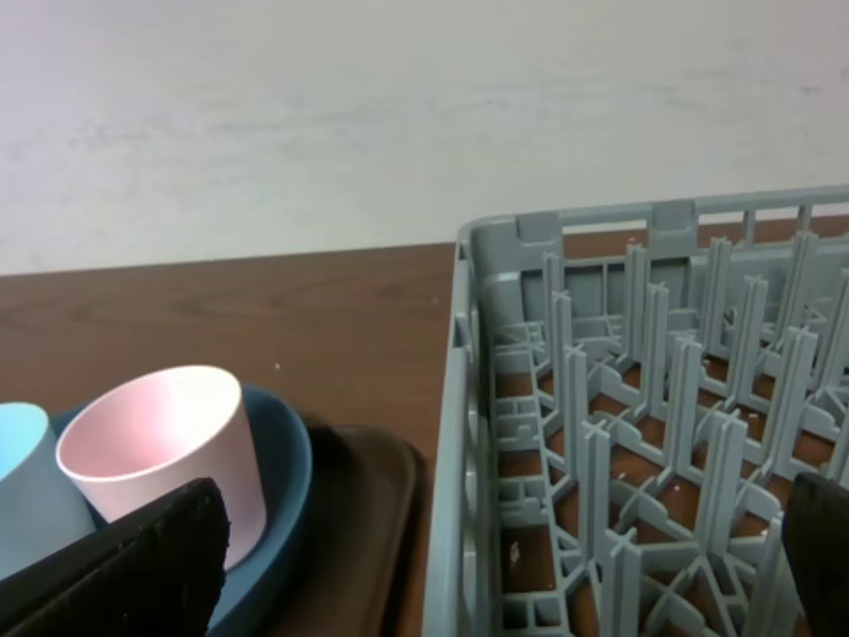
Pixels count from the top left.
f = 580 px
Still short of the plate at pixel (259, 575) after the jaws advance 5 centimeters straight ahead? True or false?
=> true
How far does the light-blue cup at pixel (11, 515) sit from the gripper fingertips? Roughly is fine.
=> 24 centimeters
Is the plate at pixel (259, 575) higher or lower than the gripper's aim point in the wrist camera, and by what distance? Roughly is fine.
=> down 12 centimeters
How far apart sideways are the gripper tips and the plate at pixel (259, 575), and in what direction? Roughly is fine.
=> left 9 centimeters
